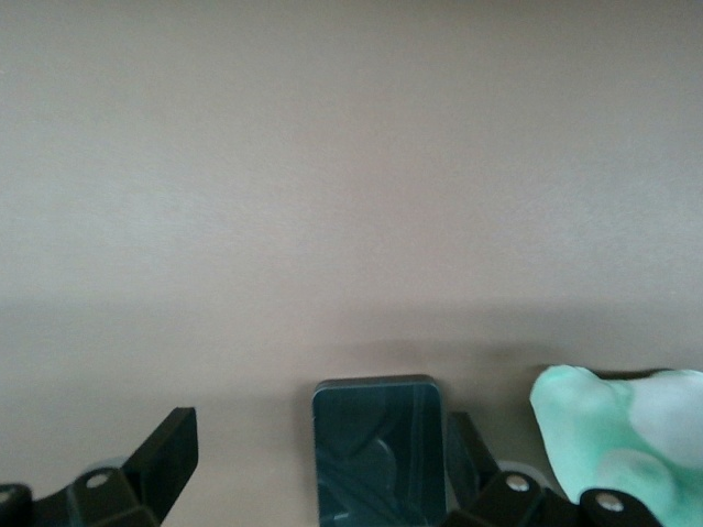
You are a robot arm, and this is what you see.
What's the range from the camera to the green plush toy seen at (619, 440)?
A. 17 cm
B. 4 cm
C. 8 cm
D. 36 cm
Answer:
A. 17 cm
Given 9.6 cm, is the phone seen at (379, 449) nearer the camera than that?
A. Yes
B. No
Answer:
B. No
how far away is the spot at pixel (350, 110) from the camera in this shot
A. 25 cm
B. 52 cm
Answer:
A. 25 cm
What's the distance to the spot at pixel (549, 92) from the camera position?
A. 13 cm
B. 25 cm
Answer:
B. 25 cm
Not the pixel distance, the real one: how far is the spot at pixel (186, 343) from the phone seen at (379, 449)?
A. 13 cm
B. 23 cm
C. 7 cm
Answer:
A. 13 cm
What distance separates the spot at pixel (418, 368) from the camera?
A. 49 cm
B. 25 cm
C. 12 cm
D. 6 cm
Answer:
B. 25 cm
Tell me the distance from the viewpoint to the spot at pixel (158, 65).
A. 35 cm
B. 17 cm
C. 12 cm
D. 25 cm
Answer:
D. 25 cm
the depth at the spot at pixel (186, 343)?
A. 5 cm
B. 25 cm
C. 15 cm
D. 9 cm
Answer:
B. 25 cm
